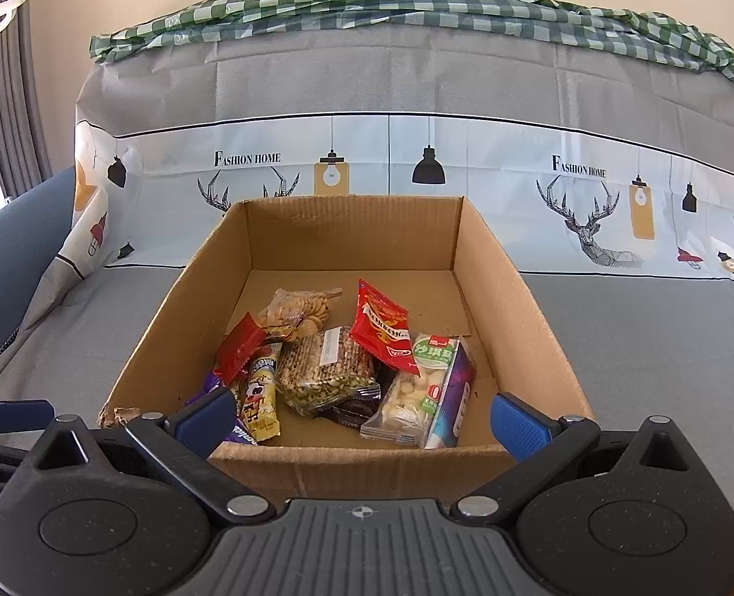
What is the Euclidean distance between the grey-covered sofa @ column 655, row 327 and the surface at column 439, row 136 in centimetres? around 46.3 cm
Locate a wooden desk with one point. not in the image
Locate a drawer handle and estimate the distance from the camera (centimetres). no drawer handle visible
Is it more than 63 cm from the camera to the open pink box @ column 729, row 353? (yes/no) open pink box not found
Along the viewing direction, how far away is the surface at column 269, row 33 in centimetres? around 56.6 cm
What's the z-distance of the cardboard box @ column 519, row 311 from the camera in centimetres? around 29.0 cm
